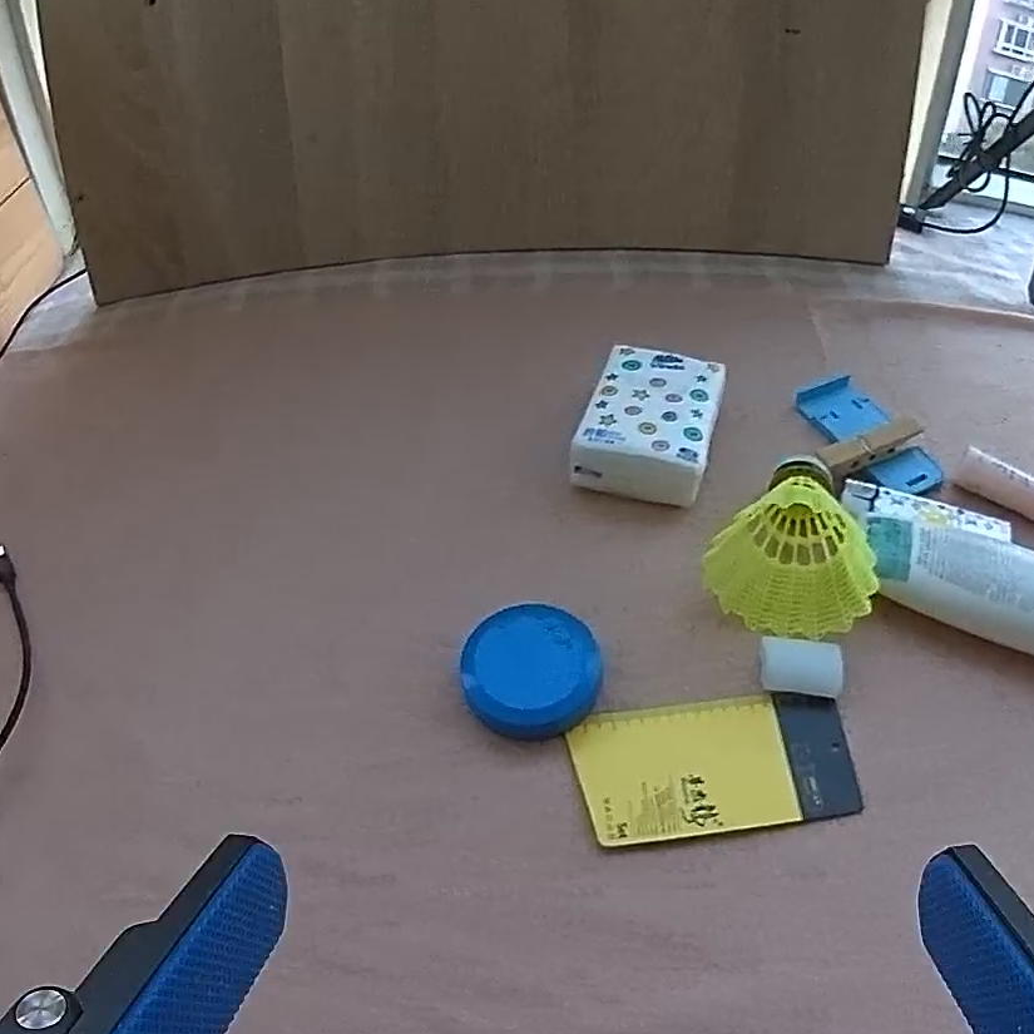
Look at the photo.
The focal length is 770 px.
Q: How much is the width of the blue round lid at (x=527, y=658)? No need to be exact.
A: For the blue round lid at (x=527, y=658), the width is 5 cm.
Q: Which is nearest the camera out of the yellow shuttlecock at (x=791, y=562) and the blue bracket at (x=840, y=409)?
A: Looking at the yellow shuttlecock at (x=791, y=562) and the blue bracket at (x=840, y=409), what sits nearer the lens is the yellow shuttlecock.
